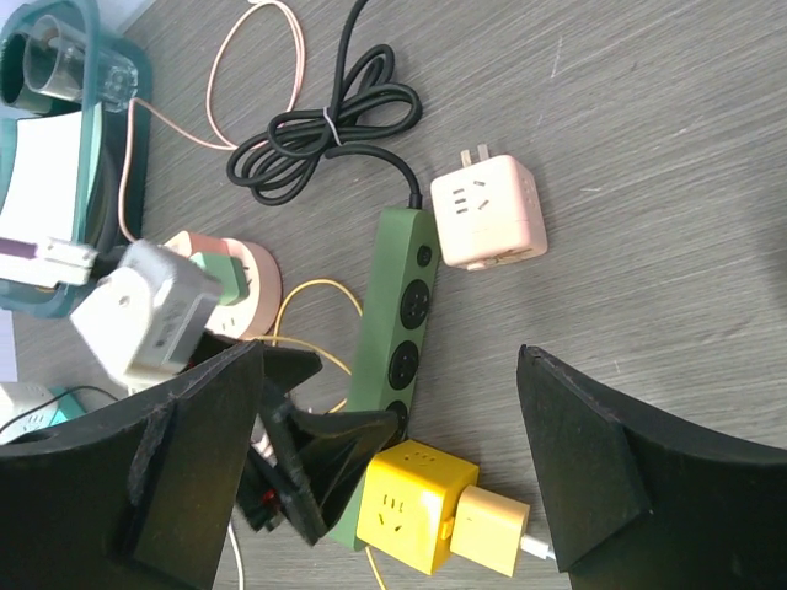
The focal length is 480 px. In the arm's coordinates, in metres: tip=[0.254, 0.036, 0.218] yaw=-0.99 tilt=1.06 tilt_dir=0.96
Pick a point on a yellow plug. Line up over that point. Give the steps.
Yellow plug: at (413, 486)
Spot straight below the gripper: (556, 341)
Offset right in the image ≈ -0.076 m
Offset up in the image ≈ -0.092 m
Image right, in the arm's axes = (cos(yaw), sin(yaw)) = (cos(-0.99), sin(-0.99)) = (0.549, -0.836)
Image up, in the arm's axes = (-sin(yaw), cos(yaw)) = (0.836, 0.549)
Move = offset right · image right + offset up · image up = -0.076 · (0.549, -0.836) + (-0.092) · (0.836, 0.549) = (-0.119, 0.013) m
Goal = tip + move = (0.254, 0.036) + (-0.119, 0.013) = (0.135, 0.049) m
Distance to move = √((-0.119)² + 0.013²) = 0.120 m
Already lined up (within 0.02 m)? 0.120 ≥ 0.02, so no
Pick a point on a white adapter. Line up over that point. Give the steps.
White adapter: at (487, 208)
Spot straight below the gripper: (556, 341)
Offset right in the image ≈ -0.024 m
Offset up in the image ≈ 0.080 m
Image right, in the arm's axes = (cos(yaw), sin(yaw)) = (cos(-0.99), sin(-0.99)) = (0.549, -0.836)
Image up, in the arm's axes = (-sin(yaw), cos(yaw)) = (0.836, 0.549)
Move = offset right · image right + offset up · image up = -0.024 · (0.549, -0.836) + 0.080 · (0.836, 0.549) = (0.054, 0.064) m
Goal = tip + move = (0.254, 0.036) + (0.054, 0.064) = (0.308, 0.100) m
Distance to move = √(0.054² + 0.064²) = 0.084 m
Already lined up (within 0.02 m)? 0.084 ≥ 0.02, so no
